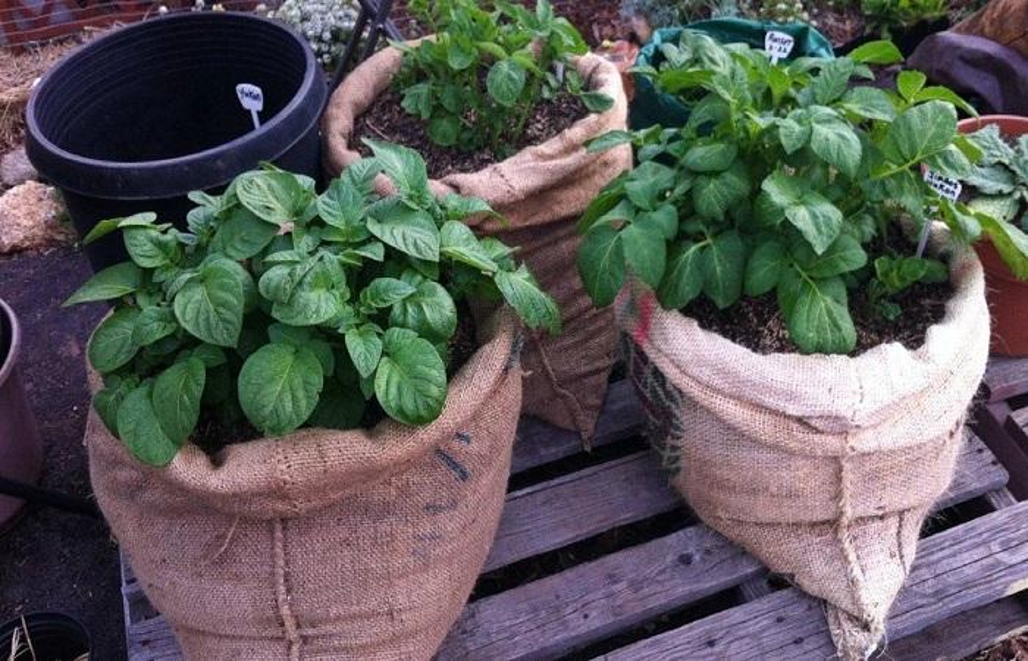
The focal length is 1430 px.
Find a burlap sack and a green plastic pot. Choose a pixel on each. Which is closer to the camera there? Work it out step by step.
Burlap sack: pixel (530, 228), depth ≈ 204.2 cm
Green plastic pot: pixel (724, 34), depth ≈ 236.7 cm
Comparison: 204.2 < 236.7
Answer: burlap sack
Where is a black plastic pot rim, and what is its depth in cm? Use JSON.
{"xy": [184, 159], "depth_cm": 193.0}
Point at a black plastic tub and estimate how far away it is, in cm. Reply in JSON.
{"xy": [172, 115], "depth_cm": 225.5}
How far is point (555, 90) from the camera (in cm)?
214.8
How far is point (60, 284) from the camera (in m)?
2.77
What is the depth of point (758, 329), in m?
1.90
